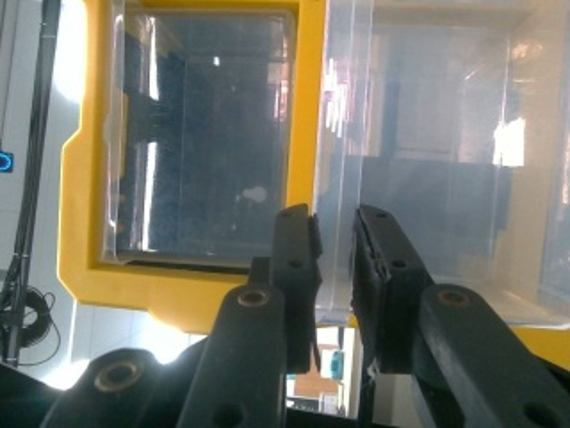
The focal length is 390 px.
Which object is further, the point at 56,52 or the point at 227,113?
the point at 56,52

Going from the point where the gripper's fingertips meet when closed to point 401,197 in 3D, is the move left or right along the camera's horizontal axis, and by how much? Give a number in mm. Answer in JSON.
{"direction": "right", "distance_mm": 36}

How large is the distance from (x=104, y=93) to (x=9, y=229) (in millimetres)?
2237

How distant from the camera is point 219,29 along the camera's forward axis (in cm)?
16.8

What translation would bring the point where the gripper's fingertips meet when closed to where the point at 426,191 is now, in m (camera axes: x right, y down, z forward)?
(0.047, -0.016, 0.049)

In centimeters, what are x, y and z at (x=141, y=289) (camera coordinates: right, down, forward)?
(-6.2, 3.3, 16.7)

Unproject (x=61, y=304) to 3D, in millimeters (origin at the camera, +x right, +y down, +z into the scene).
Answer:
(-1137, 458, 1973)

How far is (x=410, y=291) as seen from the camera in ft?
0.243

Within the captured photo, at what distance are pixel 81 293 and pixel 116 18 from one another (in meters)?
0.119

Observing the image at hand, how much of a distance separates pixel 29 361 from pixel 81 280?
2084mm

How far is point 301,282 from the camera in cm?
7.5

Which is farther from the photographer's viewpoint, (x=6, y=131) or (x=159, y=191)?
(x=6, y=131)

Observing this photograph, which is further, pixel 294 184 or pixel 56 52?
pixel 56 52

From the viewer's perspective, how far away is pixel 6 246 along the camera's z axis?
6.447 feet

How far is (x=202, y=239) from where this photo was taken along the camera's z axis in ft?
0.558

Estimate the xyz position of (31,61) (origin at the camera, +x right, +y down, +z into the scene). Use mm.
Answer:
(-1272, -764, 1939)

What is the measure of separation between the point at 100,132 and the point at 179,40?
0.174ft

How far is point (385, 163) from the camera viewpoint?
161 millimetres

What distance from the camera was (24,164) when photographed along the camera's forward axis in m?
1.950

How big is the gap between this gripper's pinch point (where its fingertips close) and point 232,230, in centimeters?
6.7

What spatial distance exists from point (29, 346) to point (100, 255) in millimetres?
2078

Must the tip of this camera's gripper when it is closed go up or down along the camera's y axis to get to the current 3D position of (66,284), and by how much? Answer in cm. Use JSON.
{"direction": "down", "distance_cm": 2.5}

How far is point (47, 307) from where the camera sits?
1899 mm

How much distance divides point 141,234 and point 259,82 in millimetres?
84

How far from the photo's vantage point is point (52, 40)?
1921 mm
